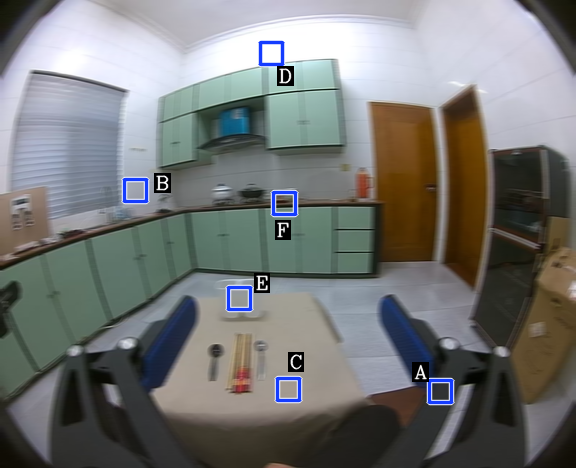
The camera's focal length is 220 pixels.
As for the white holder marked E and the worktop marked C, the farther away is the white holder.
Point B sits 7.1 feet from the camera.
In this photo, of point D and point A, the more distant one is point D.
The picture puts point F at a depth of 7.2 feet.
